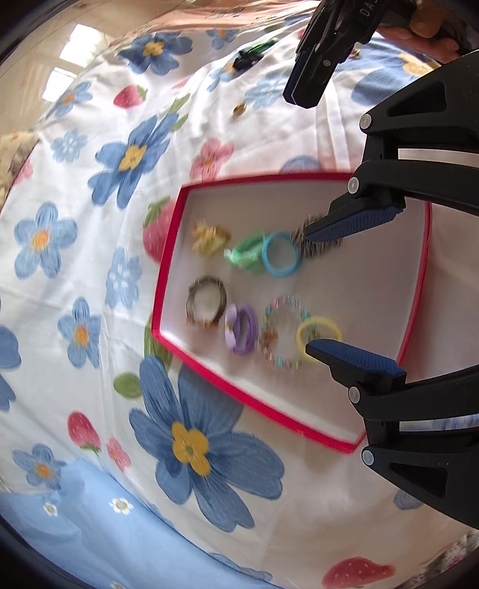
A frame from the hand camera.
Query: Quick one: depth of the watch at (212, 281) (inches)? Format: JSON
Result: {"result_in": 11.4}
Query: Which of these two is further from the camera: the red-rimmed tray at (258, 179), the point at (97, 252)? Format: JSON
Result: {"result": "point at (97, 252)"}
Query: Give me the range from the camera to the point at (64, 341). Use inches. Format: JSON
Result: {"result_in": 15.6}
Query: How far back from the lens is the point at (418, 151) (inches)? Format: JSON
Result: {"result_in": 5.7}
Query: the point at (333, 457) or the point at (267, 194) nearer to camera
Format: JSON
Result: {"result": "point at (333, 457)"}
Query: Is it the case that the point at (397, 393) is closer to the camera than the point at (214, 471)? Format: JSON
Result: {"result": true}
